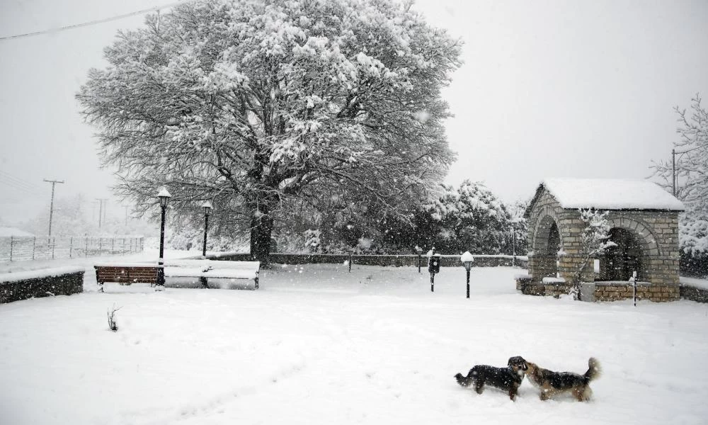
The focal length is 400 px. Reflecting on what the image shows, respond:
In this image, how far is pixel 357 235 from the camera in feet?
88.7

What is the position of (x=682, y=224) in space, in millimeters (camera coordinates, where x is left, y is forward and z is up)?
(-17980, 22109, -679)

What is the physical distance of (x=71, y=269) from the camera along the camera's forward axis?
34.3 feet

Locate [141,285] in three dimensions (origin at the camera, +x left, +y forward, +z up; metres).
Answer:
(6.59, 12.50, -2.25)

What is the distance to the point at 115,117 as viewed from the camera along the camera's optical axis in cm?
1548

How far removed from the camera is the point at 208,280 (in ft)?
45.1

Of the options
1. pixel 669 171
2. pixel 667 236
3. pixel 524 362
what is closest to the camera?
pixel 524 362

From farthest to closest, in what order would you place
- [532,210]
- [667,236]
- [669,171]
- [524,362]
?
[669,171], [532,210], [667,236], [524,362]

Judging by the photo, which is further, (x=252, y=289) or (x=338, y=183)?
(x=338, y=183)

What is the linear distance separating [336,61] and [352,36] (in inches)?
57.4

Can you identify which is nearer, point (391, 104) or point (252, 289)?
point (252, 289)

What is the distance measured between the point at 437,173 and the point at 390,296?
27.4 ft

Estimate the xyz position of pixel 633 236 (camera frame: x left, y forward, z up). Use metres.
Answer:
(-9.64, 13.92, -0.84)

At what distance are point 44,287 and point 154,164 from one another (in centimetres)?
705

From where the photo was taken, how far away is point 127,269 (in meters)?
11.4

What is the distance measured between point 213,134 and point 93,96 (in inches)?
205

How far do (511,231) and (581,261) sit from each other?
59.8ft

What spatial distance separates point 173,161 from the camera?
1507 centimetres

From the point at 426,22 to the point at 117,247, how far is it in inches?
1551

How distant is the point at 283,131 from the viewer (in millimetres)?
16391

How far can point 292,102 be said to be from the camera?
1479 cm

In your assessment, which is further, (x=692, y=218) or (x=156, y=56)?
(x=692, y=218)

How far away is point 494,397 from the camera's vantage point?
15.7 ft
